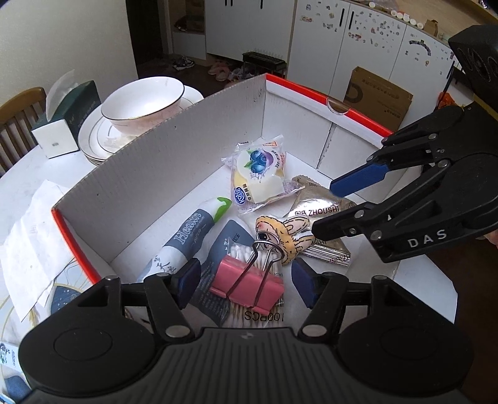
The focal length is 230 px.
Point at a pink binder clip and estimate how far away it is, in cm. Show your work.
Location: (249, 286)
Endpoints: (222, 259), (283, 285)
Apparent span = √((283 − 222)² + (285 − 259)²) = 66 px
True span ≈ 4.9 cm
Distance = focal length × true span ÷ apparent span = 230 × 4.9 ÷ 66 = 17.1 cm
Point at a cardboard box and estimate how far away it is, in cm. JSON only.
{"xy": [370, 94], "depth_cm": 127.0}
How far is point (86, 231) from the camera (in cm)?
17.1
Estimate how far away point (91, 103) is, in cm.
35.0
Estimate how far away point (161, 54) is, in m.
2.40
